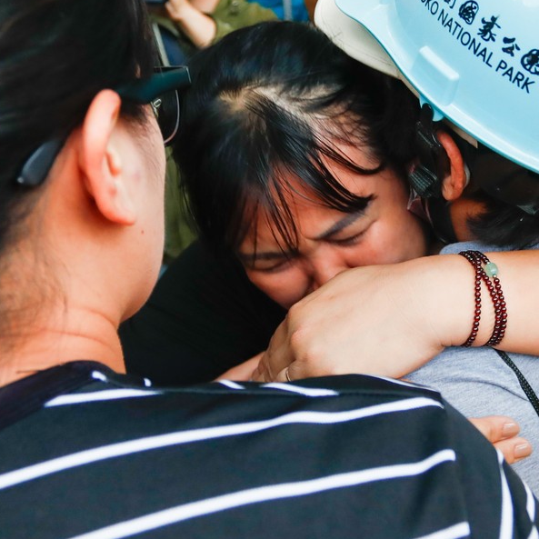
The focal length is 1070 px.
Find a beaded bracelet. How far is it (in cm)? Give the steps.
Location: (495, 294)
Opposite edges: (482, 253), (491, 346)
Apparent size = √((491 - 482)² + (346 - 253)²) = 93 px
Real size ≈ 6.6 cm
Depth = focal length × real size / apparent size = 1070 × 6.6 / 93 = 75.9 cm
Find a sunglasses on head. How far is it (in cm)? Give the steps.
Location: (130, 94)
Opposite edges: (15, 177), (188, 78)
Apparent size = √((188 - 15)² + (177 - 78)²) = 199 px
Real size ≈ 11.6 cm
Depth = focal length × real size / apparent size = 1070 × 11.6 / 199 = 62.4 cm
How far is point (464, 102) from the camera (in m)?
0.79
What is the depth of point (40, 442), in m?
0.51
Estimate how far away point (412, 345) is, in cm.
73.8
